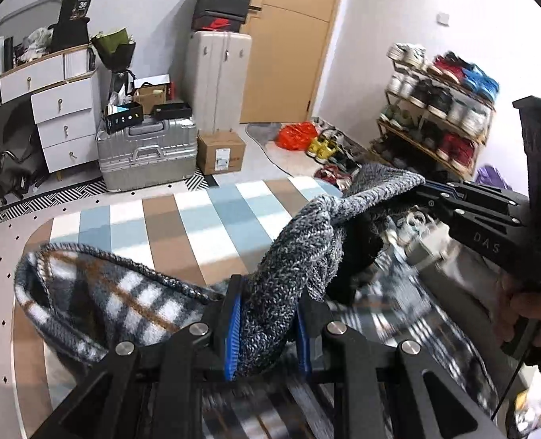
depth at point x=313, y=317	8.5 centimetres.
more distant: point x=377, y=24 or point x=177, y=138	Point x=377, y=24.
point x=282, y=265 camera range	10.0 centimetres.
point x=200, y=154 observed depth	110.3 centimetres.
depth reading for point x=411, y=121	115.3 centimetres.
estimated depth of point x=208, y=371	6.2 centimetres.
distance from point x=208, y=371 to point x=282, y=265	5.2 centimetres.
